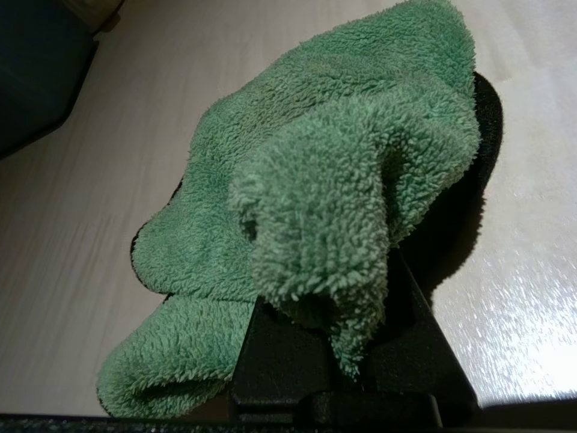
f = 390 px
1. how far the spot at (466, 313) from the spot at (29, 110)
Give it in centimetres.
approximately 36.5 cm
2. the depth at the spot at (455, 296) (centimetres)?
approximately 11.7 cm
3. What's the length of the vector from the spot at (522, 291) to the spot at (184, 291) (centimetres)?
approximately 9.8 cm
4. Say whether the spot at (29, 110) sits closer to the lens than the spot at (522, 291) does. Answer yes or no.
no
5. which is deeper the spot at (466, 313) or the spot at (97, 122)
the spot at (97, 122)
